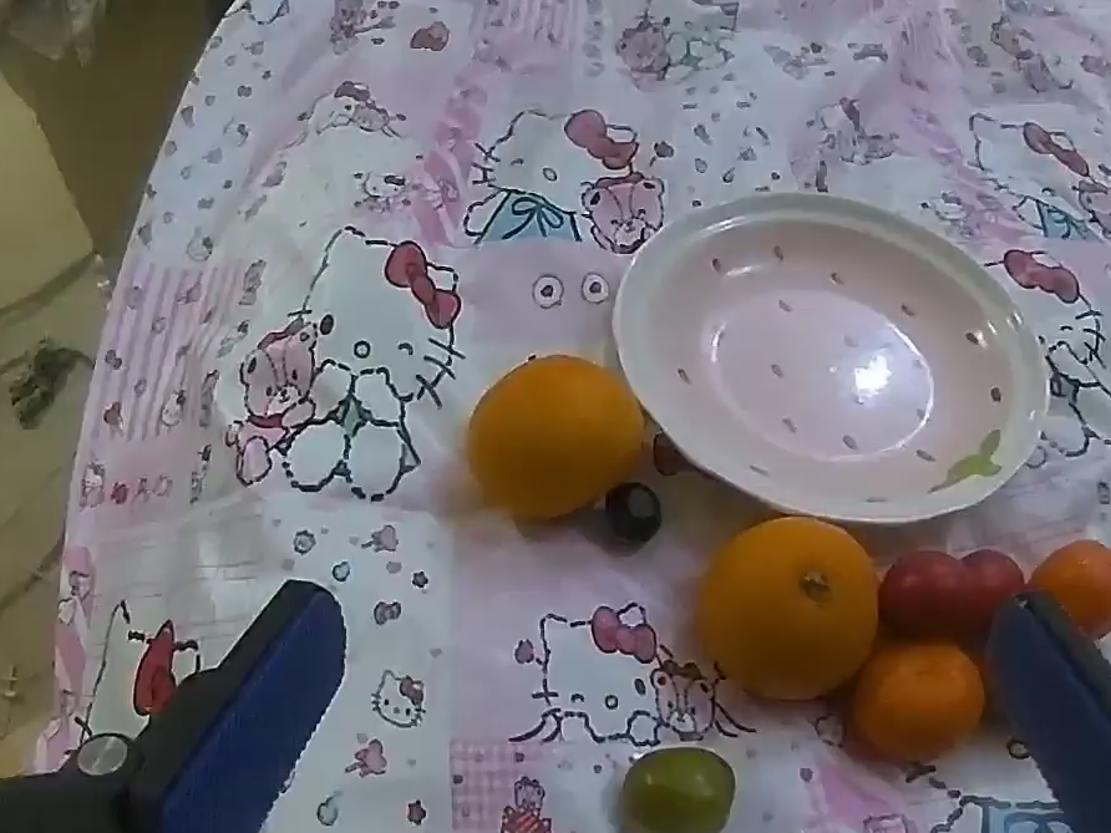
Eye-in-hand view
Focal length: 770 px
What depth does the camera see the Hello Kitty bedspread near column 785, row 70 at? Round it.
51 centimetres from the camera.

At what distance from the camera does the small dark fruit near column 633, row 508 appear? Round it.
About 27 centimetres.

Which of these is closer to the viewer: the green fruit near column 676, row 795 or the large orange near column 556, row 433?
The green fruit is closer to the camera.

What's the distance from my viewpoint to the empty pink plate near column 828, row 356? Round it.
I'd estimate 36 centimetres.

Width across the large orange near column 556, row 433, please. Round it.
Just about 7 centimetres.

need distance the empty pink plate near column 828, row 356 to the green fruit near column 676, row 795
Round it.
Estimated: 22 centimetres.

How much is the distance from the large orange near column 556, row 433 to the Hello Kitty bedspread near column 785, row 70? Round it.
Roughly 37 centimetres.

